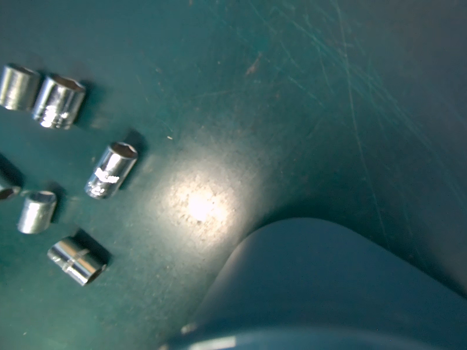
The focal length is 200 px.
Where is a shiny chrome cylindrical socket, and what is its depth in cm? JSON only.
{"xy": [116, 162], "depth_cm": 9.1}
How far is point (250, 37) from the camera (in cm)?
8.3
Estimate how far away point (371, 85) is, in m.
0.080
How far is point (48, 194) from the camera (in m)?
0.103
